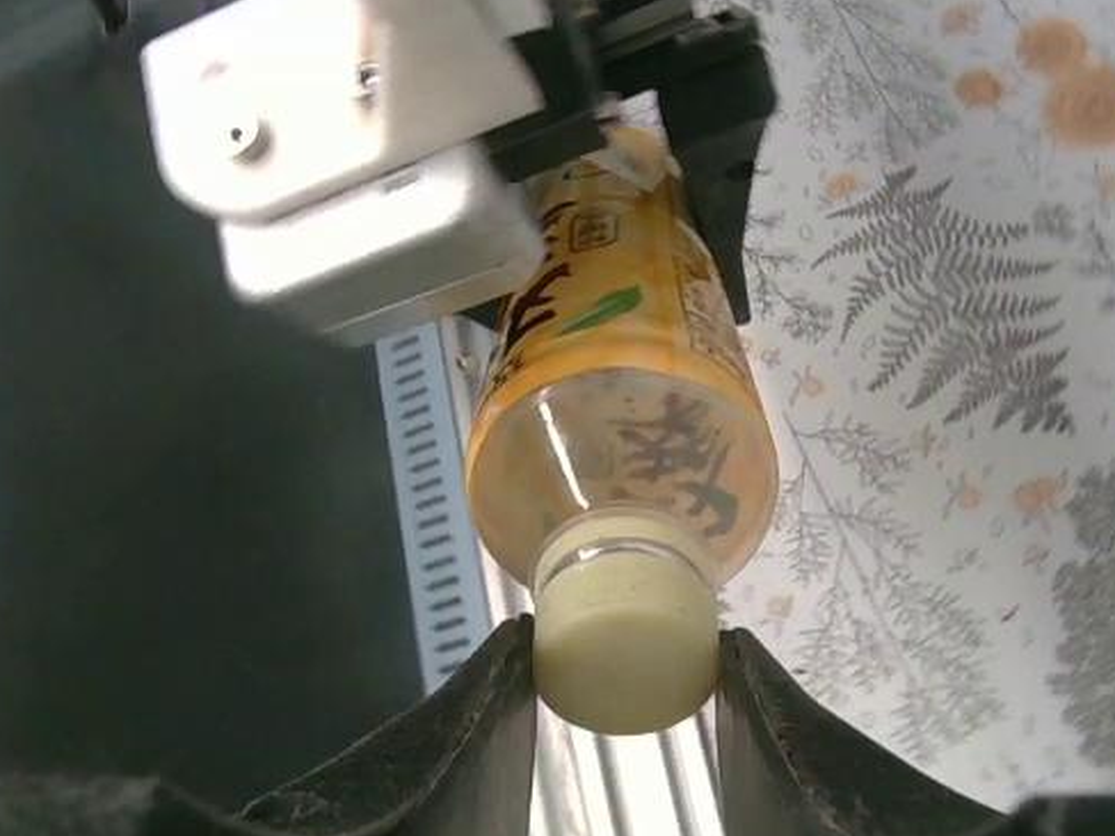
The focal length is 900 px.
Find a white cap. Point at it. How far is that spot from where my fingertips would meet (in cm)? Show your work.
Where the fingertips would meet: pixel (629, 642), depth ≈ 14.9 cm
White cap: pixel (627, 622), depth ≈ 13.5 cm
Ahead = object depth − fingertip depth = 13.5 − 14.9 = -1.4 cm
Right of the fingertips ≈ 0.0 cm
Down from the fingertips ≈ -0.5 cm
Total distance = √(ahead² + right² + down²) = √((-1.4)² + 0.0² + (-0.5)²) = 1.5 cm
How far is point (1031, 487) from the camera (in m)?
0.39
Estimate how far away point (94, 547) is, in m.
0.54
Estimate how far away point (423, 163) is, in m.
0.12
